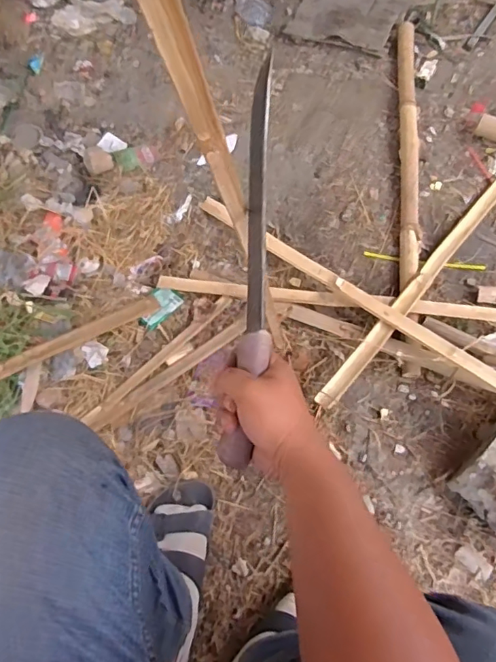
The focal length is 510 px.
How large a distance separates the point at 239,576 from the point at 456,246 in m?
0.720

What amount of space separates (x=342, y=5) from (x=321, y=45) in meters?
0.168

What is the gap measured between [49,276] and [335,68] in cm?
83.7

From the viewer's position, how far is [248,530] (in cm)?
81.6

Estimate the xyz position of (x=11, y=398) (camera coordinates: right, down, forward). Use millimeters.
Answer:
(-408, 117, 873)

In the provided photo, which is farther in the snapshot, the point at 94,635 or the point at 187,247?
the point at 187,247

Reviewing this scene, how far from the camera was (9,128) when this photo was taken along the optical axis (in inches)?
44.30

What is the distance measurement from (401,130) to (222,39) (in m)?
0.520

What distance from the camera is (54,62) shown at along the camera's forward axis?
1221mm

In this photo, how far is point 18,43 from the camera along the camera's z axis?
123.6 centimetres

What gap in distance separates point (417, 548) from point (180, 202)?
2.566 ft

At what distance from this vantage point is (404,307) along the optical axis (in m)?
0.913

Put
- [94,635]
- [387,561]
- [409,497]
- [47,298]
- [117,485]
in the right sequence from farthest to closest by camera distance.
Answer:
[47,298] > [409,497] > [117,485] > [94,635] > [387,561]

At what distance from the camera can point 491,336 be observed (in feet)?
3.027

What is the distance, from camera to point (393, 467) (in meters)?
0.845

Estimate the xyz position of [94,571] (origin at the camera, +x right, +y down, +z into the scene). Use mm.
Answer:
(-128, 200, 421)

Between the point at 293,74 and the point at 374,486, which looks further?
the point at 293,74

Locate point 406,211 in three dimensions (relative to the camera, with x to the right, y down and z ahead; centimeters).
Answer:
(32.1, -24.1, 102.4)

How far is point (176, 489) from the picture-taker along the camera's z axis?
0.810 m

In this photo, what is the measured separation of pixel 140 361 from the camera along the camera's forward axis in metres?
0.934

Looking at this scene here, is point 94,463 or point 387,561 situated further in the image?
point 94,463

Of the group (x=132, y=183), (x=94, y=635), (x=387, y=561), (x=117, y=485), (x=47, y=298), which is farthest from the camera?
(x=132, y=183)

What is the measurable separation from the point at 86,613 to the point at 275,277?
2.335ft
